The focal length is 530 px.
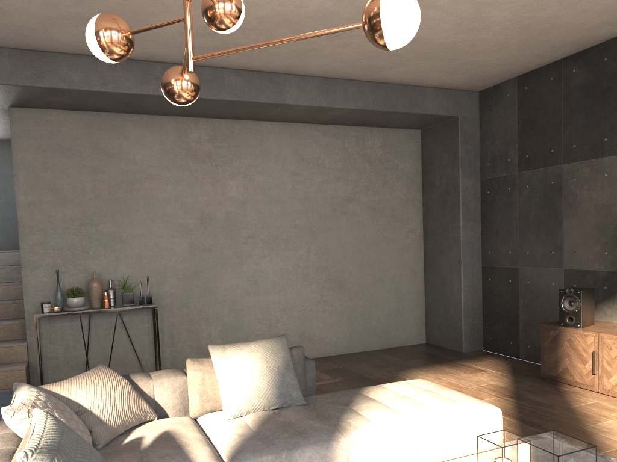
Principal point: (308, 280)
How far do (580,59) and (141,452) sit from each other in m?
5.00

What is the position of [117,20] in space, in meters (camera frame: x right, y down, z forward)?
(-0.77, -1.04, 2.14)

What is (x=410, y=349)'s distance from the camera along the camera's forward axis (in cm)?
660

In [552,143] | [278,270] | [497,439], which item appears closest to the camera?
[497,439]

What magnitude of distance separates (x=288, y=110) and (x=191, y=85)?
10.1ft

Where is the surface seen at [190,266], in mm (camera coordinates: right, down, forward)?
(-1265, -145, 5715)

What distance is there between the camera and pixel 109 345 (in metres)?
5.43

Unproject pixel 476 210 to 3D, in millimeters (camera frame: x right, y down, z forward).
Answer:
(1983, -819, 6264)

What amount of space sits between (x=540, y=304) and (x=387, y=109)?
103 inches

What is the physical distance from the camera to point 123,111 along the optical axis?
530cm

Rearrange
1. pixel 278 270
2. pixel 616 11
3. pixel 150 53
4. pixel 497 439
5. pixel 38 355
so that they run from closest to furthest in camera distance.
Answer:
pixel 497 439 → pixel 616 11 → pixel 150 53 → pixel 38 355 → pixel 278 270

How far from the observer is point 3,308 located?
551 centimetres

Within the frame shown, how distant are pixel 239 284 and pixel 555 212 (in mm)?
3376

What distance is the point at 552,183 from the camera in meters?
5.31

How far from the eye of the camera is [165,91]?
102 inches

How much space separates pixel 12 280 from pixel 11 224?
34.8 inches

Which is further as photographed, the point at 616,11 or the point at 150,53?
the point at 150,53

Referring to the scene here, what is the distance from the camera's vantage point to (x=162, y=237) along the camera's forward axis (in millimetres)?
5585

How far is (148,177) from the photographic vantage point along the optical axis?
217 inches

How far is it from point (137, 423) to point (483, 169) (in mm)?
4864

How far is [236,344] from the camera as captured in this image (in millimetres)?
3375

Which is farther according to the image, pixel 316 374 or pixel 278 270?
pixel 278 270

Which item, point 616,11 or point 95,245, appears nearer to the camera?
point 616,11
